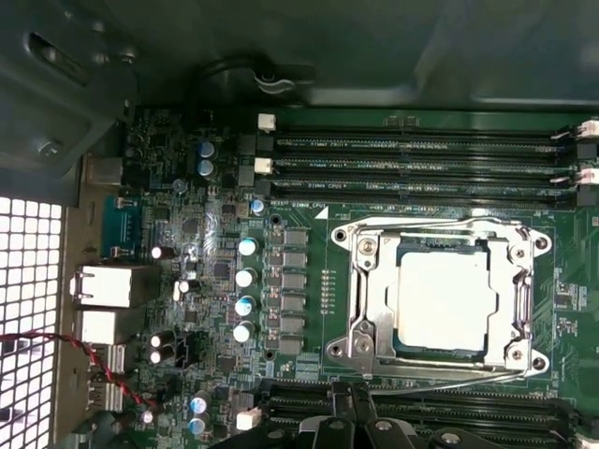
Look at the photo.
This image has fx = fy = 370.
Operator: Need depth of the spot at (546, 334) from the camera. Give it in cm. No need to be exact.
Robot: 17 centimeters.
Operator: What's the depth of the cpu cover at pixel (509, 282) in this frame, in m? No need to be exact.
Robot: 0.17 meters.
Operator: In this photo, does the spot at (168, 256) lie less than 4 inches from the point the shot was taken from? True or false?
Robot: False.
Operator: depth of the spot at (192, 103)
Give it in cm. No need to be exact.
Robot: 17 centimeters.
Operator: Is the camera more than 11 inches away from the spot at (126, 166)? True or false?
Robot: False.
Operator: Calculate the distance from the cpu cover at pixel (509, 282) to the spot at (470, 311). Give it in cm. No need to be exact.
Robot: 2 centimeters.
